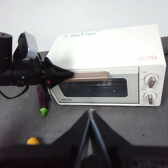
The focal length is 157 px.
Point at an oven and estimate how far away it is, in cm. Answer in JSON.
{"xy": [117, 49], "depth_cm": 47.0}
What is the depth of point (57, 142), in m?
0.080
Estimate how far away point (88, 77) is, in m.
0.431
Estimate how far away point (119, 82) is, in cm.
46.2
